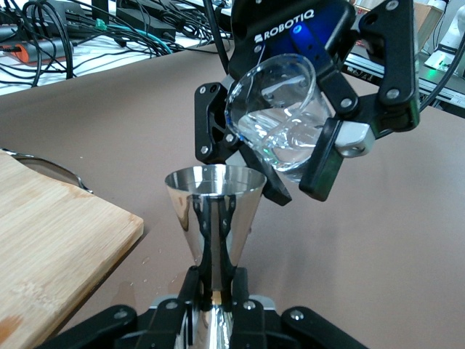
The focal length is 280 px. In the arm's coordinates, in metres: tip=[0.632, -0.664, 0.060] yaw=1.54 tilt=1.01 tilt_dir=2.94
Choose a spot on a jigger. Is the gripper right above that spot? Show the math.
Jigger: at (215, 198)
Spot straight below the gripper: (217, 284)
Error right in the picture ≈ -0.015 m
Error up in the picture ≈ -0.003 m
Picture right, in the arm's axes = (cos(yaw), sin(yaw)) = (cos(1.54), sin(1.54)) = (0.031, 1.000)
Picture up, in the arm's axes = (-sin(yaw), cos(yaw)) = (-1.000, 0.031)
Move = error right × picture right + error up × picture up = -0.015 × (0.031, 1.000) + (-0.003) × (-1.000, 0.031) = (0.003, -0.015) m
Target = tip + move = (0.632, -0.664) + (0.003, -0.015) = (0.635, -0.679) m
Length of the move = √(0.003² + (-0.015)²) = 0.015 m
Lined up (within 0.02 m)? 0.015 < 0.02, so yes
